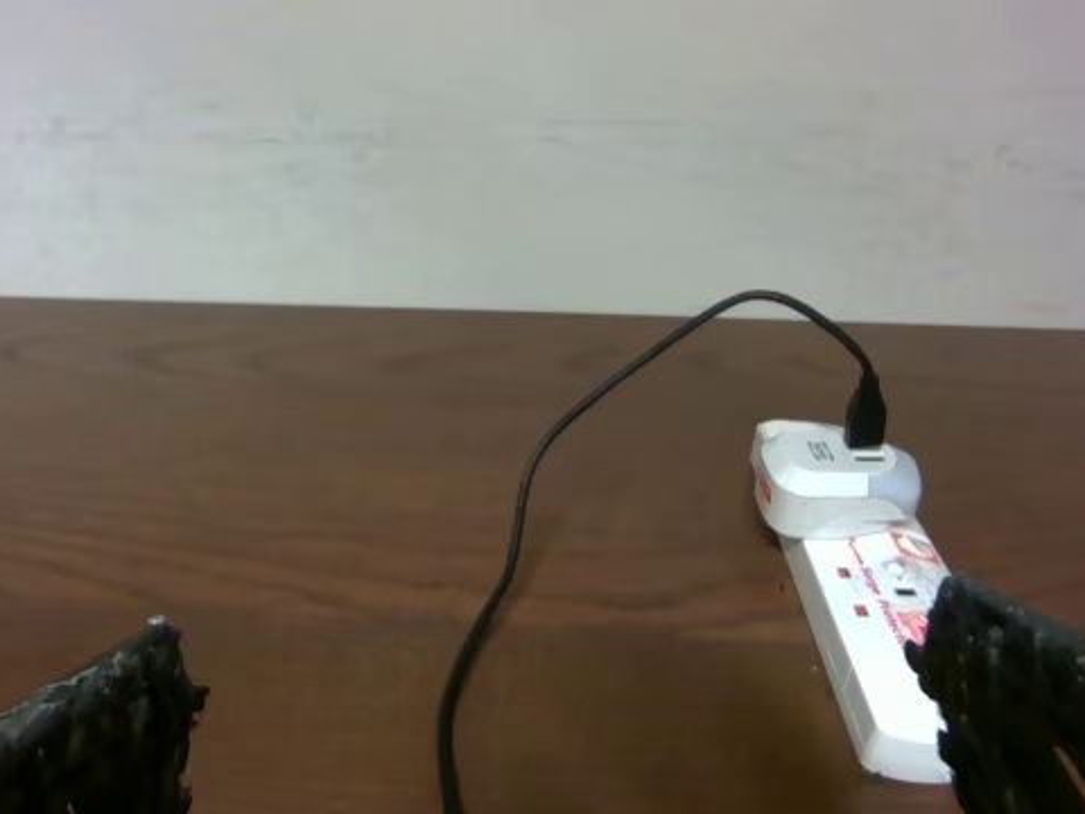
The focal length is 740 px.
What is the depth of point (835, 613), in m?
0.291
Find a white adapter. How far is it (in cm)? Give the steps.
Location: (839, 494)
Endpoints: (808, 616), (946, 575)
Size in the image = sqrt((946 - 808)^2 + (616 - 575)^2) = 144 px
Real size: about 6.2 cm
Depth = focal length * real size / size in the image = 740 * 6.2 / 144 = 31.9 cm
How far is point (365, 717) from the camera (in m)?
0.281
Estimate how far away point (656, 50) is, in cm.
51.9
